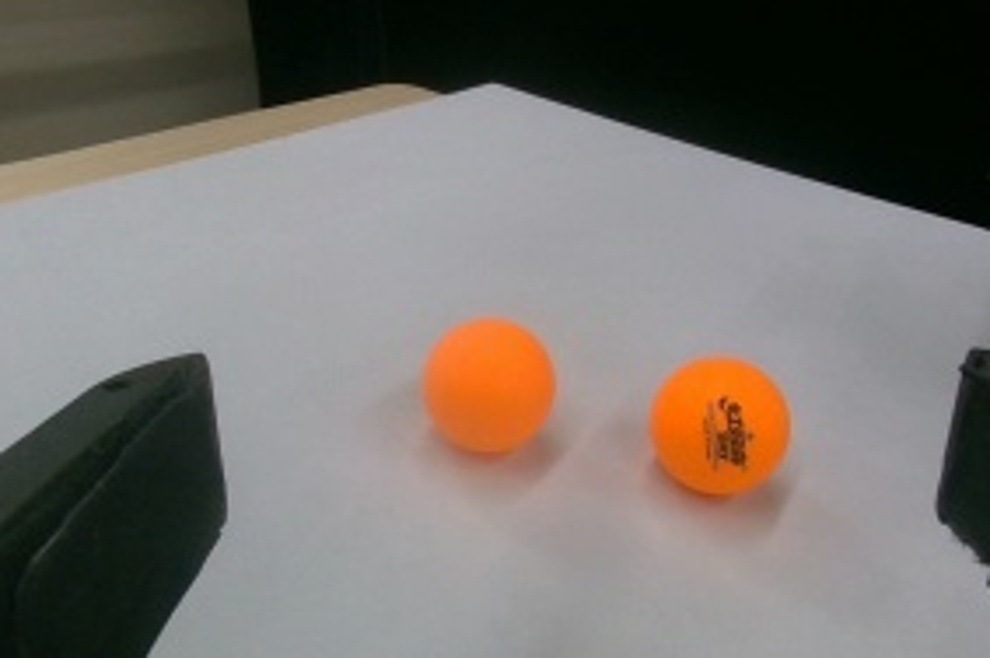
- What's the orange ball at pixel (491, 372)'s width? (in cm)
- 4cm
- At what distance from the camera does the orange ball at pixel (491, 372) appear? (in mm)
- 215mm
